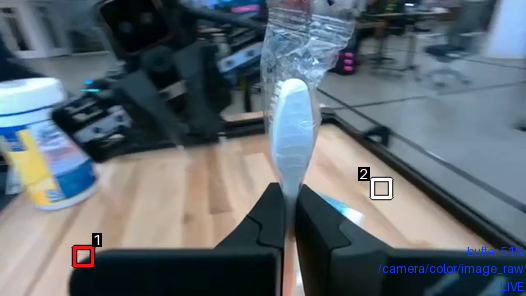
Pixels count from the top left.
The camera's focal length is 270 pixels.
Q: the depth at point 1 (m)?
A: That's 0.372 m.
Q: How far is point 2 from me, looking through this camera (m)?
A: About 0.472 m.
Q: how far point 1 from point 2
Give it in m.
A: About 0.481 m.
